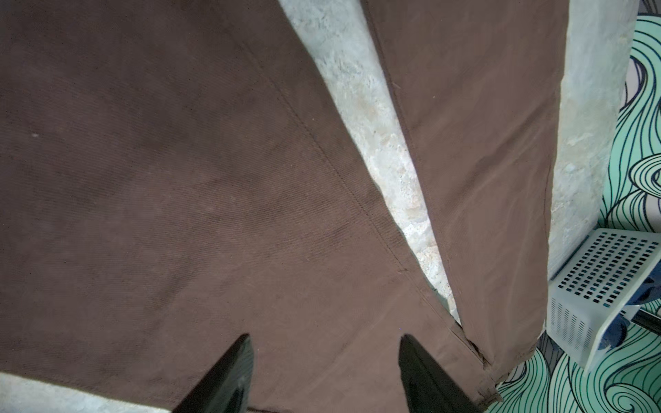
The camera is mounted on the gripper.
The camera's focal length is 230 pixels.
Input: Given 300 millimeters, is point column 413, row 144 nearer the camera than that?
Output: Yes
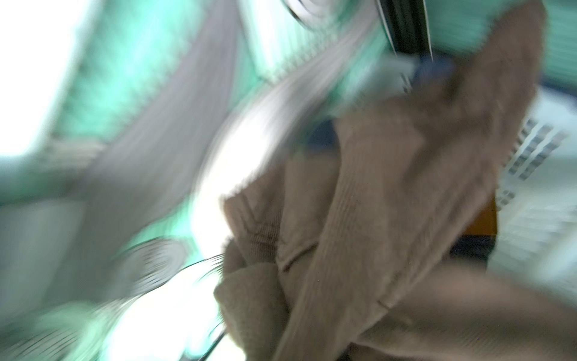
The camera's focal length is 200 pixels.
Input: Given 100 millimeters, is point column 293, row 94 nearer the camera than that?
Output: No
